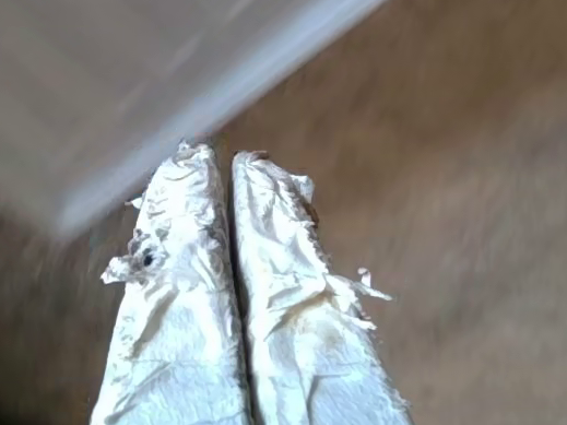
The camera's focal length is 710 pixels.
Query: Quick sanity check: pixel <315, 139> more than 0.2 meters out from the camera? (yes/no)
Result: yes
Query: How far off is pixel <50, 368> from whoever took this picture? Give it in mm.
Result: about 499 millimeters
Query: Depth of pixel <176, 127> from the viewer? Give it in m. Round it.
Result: about 0.29 meters
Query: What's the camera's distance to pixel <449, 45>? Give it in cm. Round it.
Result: about 38 centimeters
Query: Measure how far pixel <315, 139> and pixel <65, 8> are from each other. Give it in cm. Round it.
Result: about 17 centimeters
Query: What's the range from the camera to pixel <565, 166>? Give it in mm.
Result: about 438 millimeters
